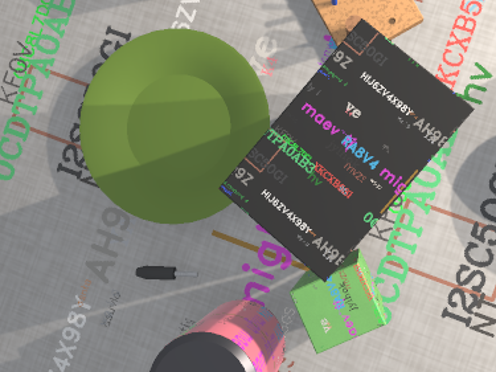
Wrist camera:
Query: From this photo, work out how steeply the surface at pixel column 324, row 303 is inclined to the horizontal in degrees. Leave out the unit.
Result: 0
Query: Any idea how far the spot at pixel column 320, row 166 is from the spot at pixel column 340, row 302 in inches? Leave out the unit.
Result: 4.4
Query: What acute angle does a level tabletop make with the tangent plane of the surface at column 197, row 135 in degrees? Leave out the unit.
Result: 0
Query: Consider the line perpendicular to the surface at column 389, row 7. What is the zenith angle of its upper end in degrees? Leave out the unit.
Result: 0
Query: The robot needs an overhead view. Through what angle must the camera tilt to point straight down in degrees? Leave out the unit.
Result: 11
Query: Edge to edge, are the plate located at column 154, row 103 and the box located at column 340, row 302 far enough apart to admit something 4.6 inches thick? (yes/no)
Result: no
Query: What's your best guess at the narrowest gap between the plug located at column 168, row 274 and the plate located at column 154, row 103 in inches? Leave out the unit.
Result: 1.4
